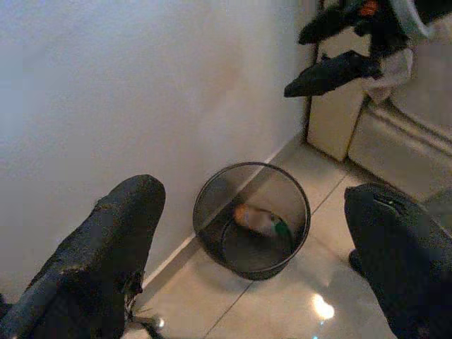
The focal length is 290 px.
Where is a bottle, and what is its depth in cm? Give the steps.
Location: (259, 220)
Edge pixels: (234, 210), (290, 233)
Size in the image = √((290 − 234)² + (233 − 210)²) = 61 px
Actual size ≈ 16.5 cm
Depth = focal length × actual size / size in the image = 290 × 16.5 / 61 = 78.4 cm
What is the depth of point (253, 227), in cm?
80.5
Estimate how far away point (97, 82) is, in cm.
32.7
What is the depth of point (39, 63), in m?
0.272
